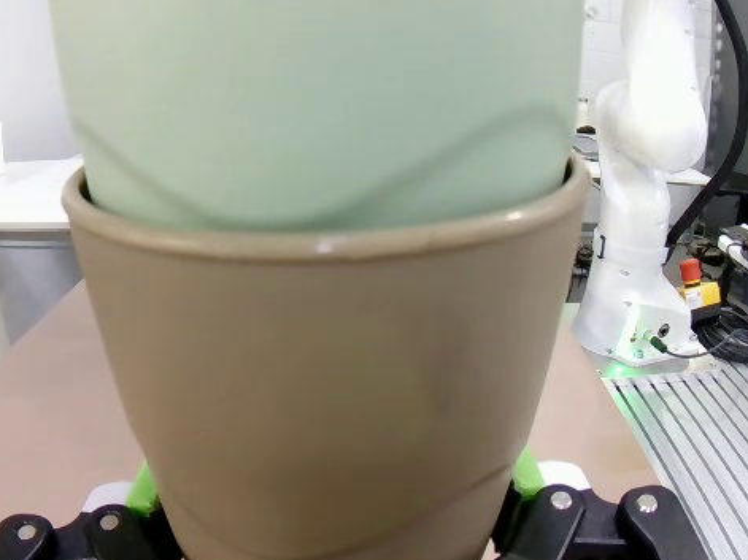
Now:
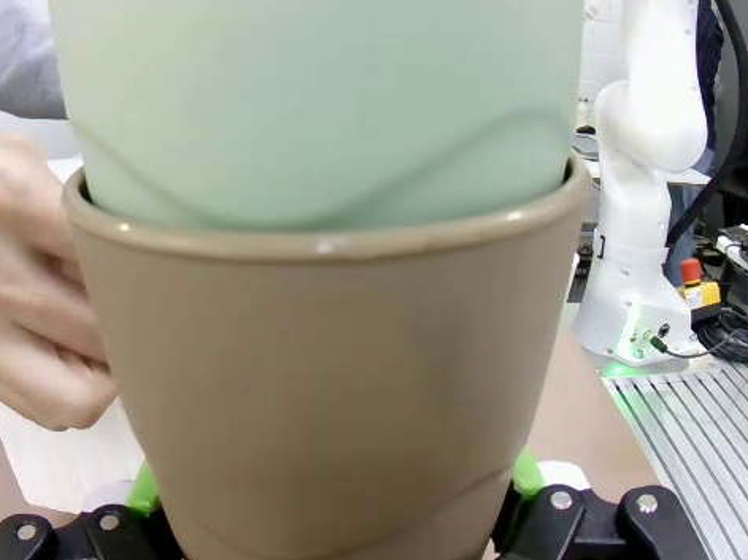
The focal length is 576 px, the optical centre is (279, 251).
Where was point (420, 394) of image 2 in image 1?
[415, 395]
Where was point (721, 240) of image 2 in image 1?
[723, 239]
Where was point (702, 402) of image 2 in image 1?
[702, 402]
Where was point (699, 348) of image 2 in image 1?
[699, 348]
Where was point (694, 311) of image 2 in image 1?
[694, 311]
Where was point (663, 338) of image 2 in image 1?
[662, 338]
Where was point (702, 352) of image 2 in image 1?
[702, 353]
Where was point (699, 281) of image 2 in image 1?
[699, 281]
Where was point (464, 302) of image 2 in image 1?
[460, 302]
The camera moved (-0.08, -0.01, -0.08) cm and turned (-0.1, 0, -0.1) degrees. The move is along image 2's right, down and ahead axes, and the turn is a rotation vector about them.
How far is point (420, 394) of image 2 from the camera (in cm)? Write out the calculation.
Match in image 1: (415, 395)
Lens distortion: small
Without the rotation = (415, 395) rotated by (0.1, 0, 0.1) degrees = (415, 394)
Disparity in x = 415 - 420 = -5 px, too small to triangulate
Estimated depth ≈ 6.7 cm
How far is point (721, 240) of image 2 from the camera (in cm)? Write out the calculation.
Match in image 1: (723, 239)
Lens distortion: too large to triangulate
Estimated depth ≈ 95.2 cm
